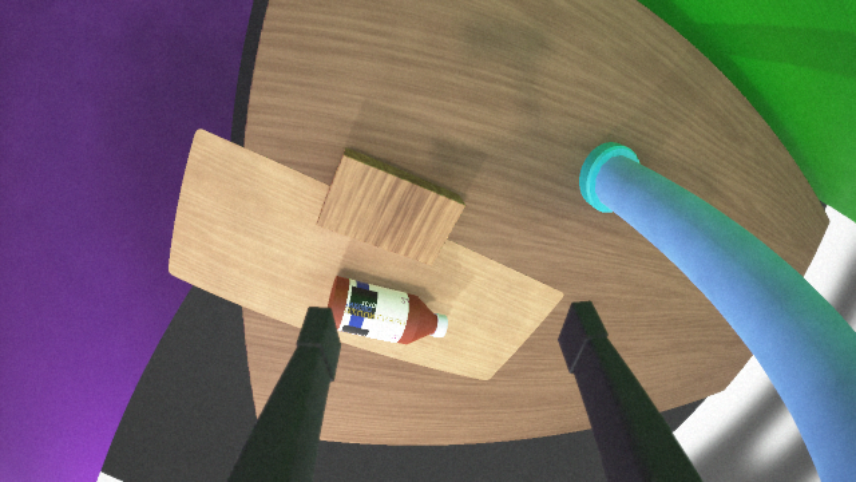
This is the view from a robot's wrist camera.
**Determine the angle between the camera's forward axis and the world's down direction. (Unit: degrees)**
30

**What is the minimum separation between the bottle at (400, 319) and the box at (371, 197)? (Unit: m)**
0.05

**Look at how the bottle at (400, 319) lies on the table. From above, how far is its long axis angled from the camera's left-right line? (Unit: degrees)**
22

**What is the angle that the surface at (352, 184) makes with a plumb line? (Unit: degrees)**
90

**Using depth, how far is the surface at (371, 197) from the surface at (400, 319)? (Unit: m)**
0.14

